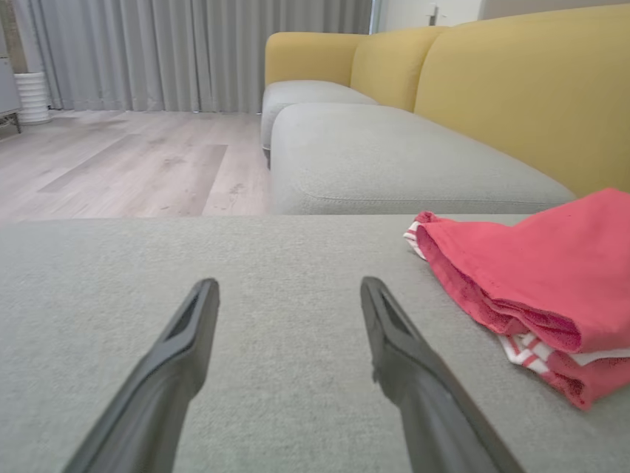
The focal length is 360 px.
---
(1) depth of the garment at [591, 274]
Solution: About 25 cm
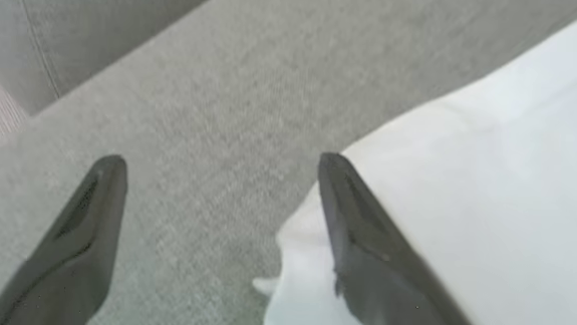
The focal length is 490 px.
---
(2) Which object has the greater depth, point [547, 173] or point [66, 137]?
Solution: Point [66, 137]
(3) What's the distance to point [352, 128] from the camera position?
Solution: About 15 cm
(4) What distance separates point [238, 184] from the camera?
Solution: About 14 cm
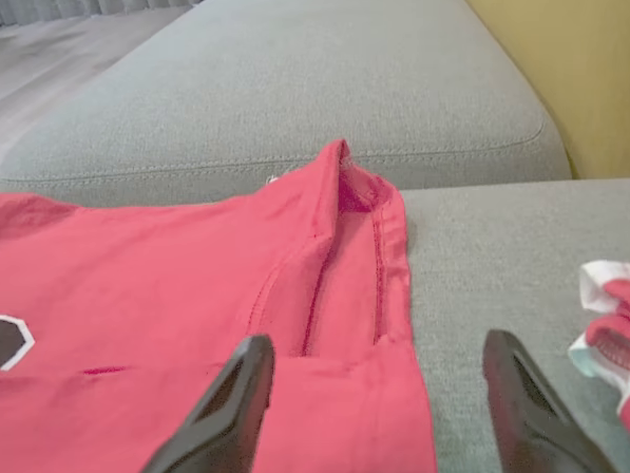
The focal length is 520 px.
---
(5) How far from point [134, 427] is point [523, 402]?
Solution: About 11 cm
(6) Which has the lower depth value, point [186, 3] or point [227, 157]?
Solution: Point [227, 157]
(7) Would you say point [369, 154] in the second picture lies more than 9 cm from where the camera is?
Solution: Yes
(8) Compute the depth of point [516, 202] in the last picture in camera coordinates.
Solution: About 28 cm
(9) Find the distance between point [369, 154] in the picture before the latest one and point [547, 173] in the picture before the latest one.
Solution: About 4 cm
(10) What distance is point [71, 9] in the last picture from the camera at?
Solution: About 351 cm
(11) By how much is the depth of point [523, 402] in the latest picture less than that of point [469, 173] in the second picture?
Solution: 5 cm
